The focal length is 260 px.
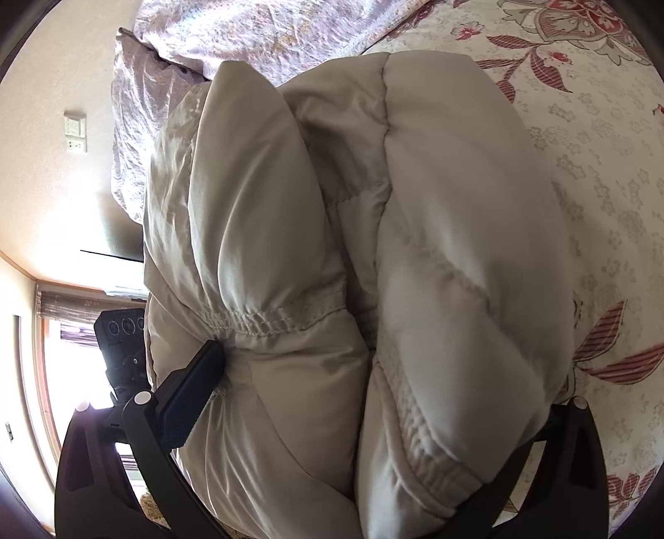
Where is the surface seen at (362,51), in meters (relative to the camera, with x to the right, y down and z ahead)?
(0.030, -0.215, 0.182)

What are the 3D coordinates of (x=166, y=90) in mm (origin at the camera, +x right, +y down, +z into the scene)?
(-260, -283, 264)

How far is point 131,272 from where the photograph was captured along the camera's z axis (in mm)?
2462

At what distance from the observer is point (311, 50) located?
200 mm

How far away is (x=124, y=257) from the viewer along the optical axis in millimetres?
920

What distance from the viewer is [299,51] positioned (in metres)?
0.202

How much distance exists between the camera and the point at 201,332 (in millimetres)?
101

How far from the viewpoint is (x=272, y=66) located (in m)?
0.224

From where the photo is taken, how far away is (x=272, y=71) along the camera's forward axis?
23.0cm

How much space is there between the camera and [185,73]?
255 millimetres

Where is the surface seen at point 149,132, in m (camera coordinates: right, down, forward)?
(-0.327, -0.246, 0.323)

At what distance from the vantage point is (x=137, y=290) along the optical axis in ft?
8.690
